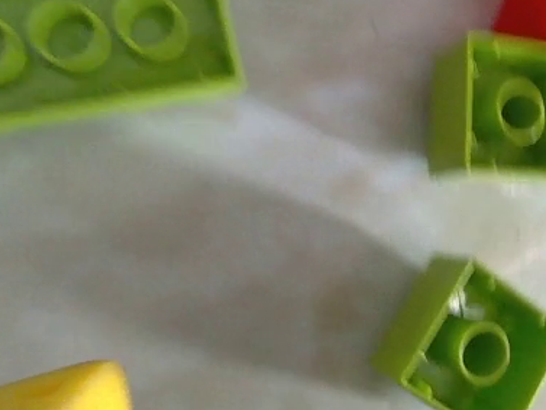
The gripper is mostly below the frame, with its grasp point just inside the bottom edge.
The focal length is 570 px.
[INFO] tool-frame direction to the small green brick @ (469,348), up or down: down
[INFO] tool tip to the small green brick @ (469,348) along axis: 3.4 cm
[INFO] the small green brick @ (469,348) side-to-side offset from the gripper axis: 2.5 cm right
